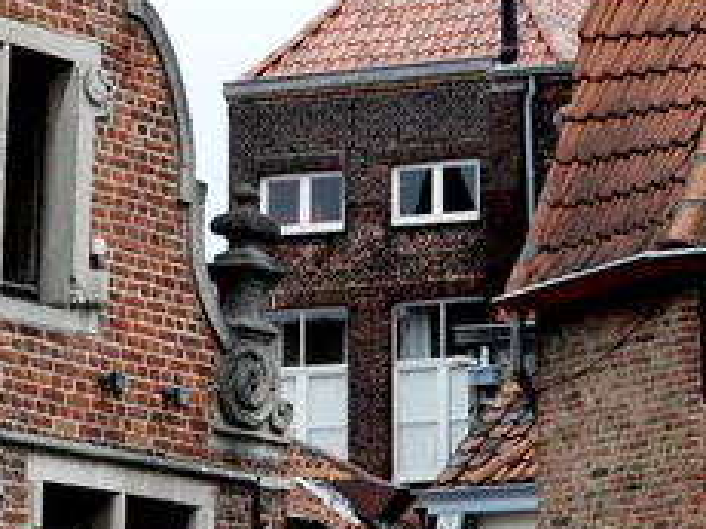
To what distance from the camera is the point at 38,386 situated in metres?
24.0

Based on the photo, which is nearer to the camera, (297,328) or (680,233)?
(680,233)

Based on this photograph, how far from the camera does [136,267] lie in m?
25.0

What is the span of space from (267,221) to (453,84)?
22067 millimetres

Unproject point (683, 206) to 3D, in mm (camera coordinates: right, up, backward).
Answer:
(2154, 379, -24946)

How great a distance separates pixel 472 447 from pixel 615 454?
617 centimetres

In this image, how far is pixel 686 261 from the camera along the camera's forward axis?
81.2ft

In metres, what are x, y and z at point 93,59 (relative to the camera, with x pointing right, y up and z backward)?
(-1.69, 1.33, -24.92)

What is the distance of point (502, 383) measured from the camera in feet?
111

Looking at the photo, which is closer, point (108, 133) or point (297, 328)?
point (108, 133)

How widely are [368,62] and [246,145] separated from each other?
1.94 m

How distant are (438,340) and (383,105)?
3117mm

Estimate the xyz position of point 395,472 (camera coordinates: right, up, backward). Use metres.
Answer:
(0.55, -2.68, -49.51)

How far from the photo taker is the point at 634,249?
25302 mm

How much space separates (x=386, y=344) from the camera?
49160 mm

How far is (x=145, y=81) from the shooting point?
83.4 feet

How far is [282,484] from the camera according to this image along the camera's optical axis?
2605 centimetres

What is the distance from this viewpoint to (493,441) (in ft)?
103

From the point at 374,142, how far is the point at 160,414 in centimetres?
2384

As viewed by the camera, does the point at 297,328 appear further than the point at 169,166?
Yes

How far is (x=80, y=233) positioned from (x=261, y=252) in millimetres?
1983
